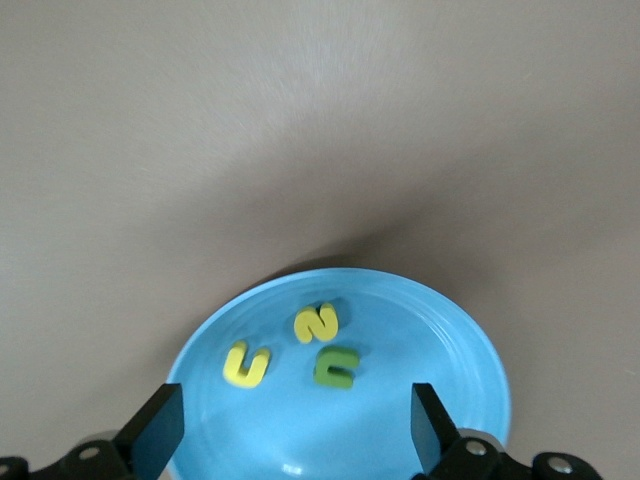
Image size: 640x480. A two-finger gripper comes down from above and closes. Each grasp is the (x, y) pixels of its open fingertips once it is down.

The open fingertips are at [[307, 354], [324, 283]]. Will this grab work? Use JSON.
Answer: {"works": false, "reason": "blocked"}

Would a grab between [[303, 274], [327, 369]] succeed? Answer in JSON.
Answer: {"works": false, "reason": "blocked"}

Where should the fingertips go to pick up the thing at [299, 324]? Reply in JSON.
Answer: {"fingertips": [[275, 323], [355, 317]]}

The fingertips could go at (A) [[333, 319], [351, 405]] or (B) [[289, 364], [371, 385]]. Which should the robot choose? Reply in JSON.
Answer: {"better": "B", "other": "blocked"}

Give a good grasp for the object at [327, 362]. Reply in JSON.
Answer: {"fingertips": [[325, 391], [349, 336]]}

